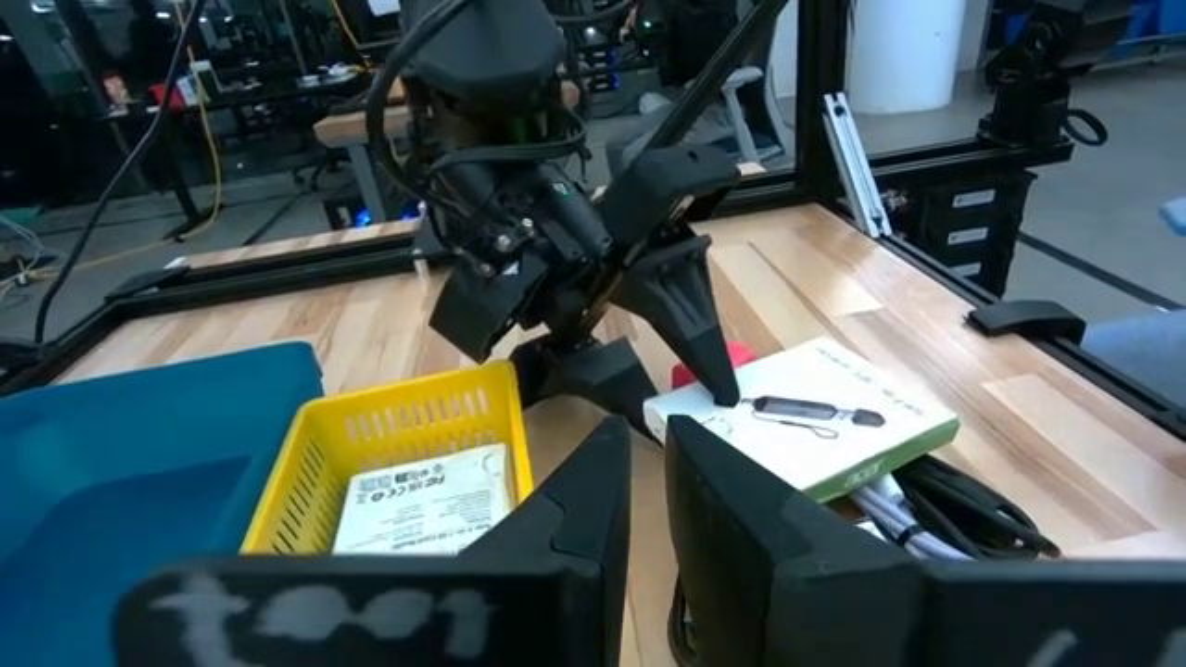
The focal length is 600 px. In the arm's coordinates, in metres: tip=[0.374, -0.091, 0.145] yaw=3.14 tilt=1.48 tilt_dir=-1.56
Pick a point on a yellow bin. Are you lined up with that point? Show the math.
Yellow bin: at (401, 453)
Going straight down, the gripper lands: below the image
Offset right in the image ~ -0.129 m
Offset up in the image ~ 0.170 m
Image right, in the arm's axes = (cos(yaw), sin(yaw)) = (cos(3.14), sin(3.14)) = (-1.000, 0.002)
Image up, in the arm's axes = (-sin(yaw), cos(yaw)) = (-0.002, -1.000)
Move = offset right * image right + offset up * image up = -0.129 * (-1.000, 0.002) + 0.170 * (-0.002, -1.000) = (0.129, -0.170) m
Target = tip + move = (0.374, -0.091) + (0.129, -0.170) = (0.503, -0.261) m
Distance to move = sqrt(0.129**2 + (-0.170)**2) = 0.213 m
Lined up (within 0.02 m)? 0.213 >= 0.02, so no
